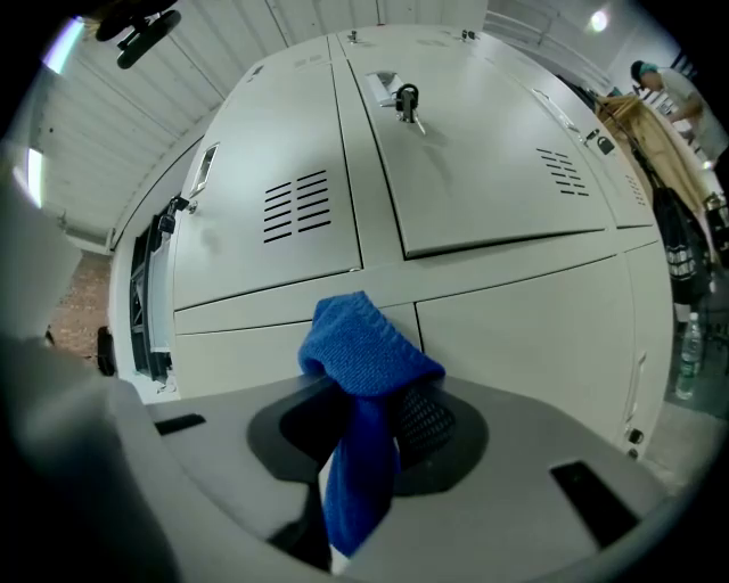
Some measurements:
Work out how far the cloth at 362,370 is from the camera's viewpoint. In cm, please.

8.0 centimetres.

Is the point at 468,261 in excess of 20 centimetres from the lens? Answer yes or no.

No.

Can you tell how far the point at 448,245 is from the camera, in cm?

11.0 centimetres.

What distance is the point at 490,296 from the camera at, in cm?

10.6 centimetres.

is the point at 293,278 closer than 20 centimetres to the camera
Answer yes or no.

Yes.

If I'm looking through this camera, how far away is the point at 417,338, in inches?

4.4 inches.

